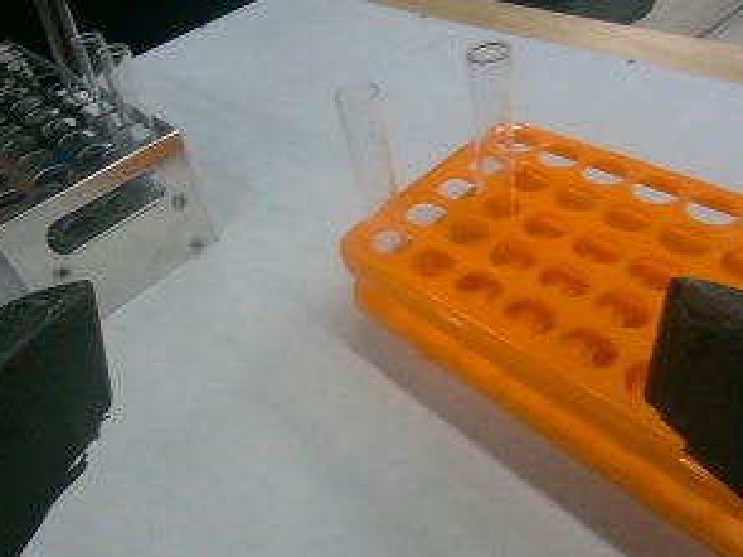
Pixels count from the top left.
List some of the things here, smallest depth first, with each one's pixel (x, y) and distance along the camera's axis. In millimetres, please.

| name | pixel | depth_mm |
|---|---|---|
| clear glass test tube | [358, 104] | 184 |
| clear glass test tube | [489, 61] | 187 |
| clear glass test tube | [117, 61] | 256 |
| clear glass test tube | [86, 46] | 259 |

